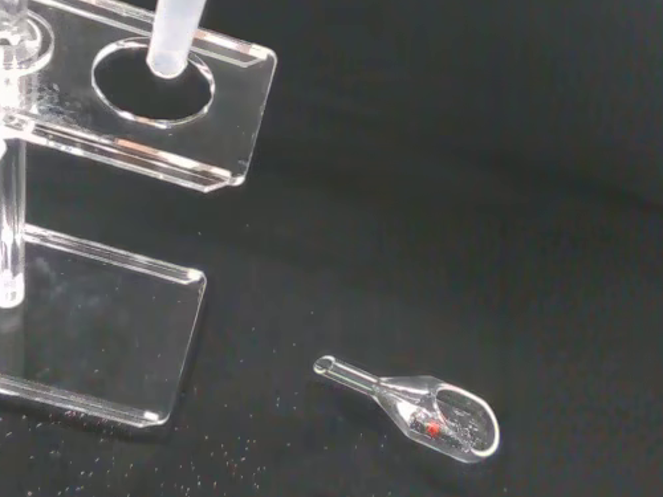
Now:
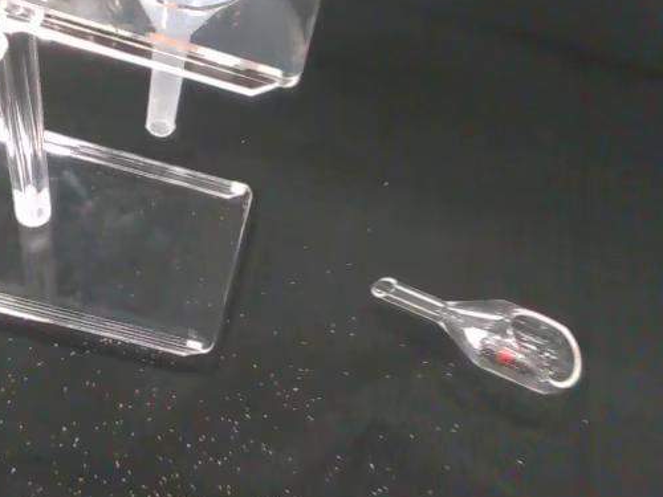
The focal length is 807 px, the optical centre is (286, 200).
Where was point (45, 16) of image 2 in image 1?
[36, 126]
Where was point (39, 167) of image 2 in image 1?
[17, 254]
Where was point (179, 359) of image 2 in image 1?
[136, 430]
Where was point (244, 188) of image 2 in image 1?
[199, 275]
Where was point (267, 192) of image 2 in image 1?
[221, 276]
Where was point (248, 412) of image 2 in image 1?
[199, 480]
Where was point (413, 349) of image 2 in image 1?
[350, 422]
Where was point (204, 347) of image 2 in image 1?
[160, 419]
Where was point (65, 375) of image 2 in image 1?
[32, 444]
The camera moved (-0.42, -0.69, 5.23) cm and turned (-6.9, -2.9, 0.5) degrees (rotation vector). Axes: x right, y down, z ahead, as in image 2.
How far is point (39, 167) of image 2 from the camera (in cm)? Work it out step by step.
Match in image 1: (17, 254)
Lens distortion: small
With the camera's turn undone = (17, 254) rotated by (6.9, 2.9, -0.5) degrees = (62, 159)
Shift in x = 62 - 39 = 23 px
Pixels from centre = 62 - 286 = -224 px
Depth = (focal length * move right - pixels from centre * move ahead) / shift = (807 * (-0.42) - (-224) * 5.23) / 23 = (-338.94 - (-1171.52)) / 23 = 832.58 / 23 = 36.2 cm
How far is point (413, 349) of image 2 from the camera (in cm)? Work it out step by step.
Match in image 1: (350, 422)
Lens distortion: small
With the camera's turn undone = (350, 422) rotated by (6.9, 2.9, -0.5) degrees = (391, 320)
Shift in y = 320 - 349 = -29 px
Pixels from centre = 320 - 200 = 120 px
Depth = (focal length * move down - pixels from centre * move ahead) / shift = (807 * (-0.69) - 120 * 5.23) / (-29) = (-556.83 - 627.6) / (-29) = -1184.43 / (-29) = 40.8 cm
